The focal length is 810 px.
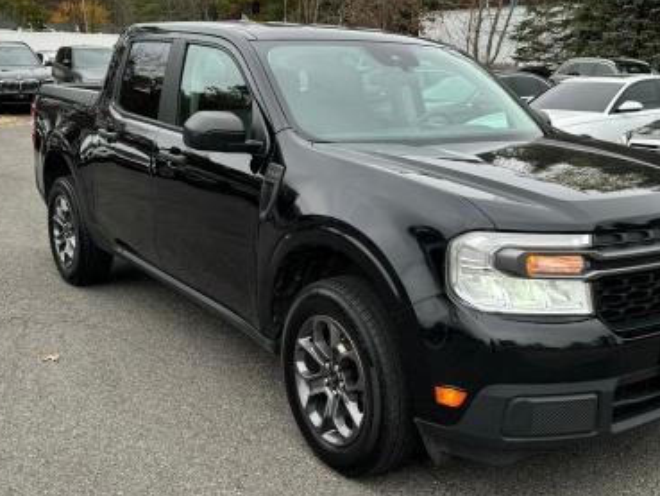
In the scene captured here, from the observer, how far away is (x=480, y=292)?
8.70ft

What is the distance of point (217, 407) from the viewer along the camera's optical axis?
12.6 feet

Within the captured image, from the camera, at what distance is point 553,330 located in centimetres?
259

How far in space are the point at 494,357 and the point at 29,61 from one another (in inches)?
772

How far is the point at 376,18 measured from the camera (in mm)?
28221

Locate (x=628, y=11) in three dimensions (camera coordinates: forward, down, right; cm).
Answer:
(2882, -874, 1105)

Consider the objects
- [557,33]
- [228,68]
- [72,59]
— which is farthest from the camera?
[557,33]

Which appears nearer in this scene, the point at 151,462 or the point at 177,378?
the point at 151,462

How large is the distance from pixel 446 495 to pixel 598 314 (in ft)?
3.03

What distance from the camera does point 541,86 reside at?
55.3ft

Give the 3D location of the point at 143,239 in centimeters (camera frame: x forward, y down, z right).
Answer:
(464, -5, -103)

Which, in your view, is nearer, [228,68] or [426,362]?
[426,362]

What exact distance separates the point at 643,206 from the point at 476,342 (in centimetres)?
81

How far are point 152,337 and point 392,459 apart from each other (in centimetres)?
223

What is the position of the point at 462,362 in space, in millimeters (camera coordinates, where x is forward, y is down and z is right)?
(2623, 374, 434)

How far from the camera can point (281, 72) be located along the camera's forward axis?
12.3 feet

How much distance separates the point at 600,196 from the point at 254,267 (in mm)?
1526

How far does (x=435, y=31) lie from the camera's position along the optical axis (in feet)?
121

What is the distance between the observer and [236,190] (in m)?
3.67

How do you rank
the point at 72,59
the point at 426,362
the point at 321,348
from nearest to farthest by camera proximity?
the point at 426,362 → the point at 321,348 → the point at 72,59

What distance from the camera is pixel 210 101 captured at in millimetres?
4054

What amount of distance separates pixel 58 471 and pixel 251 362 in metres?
1.30
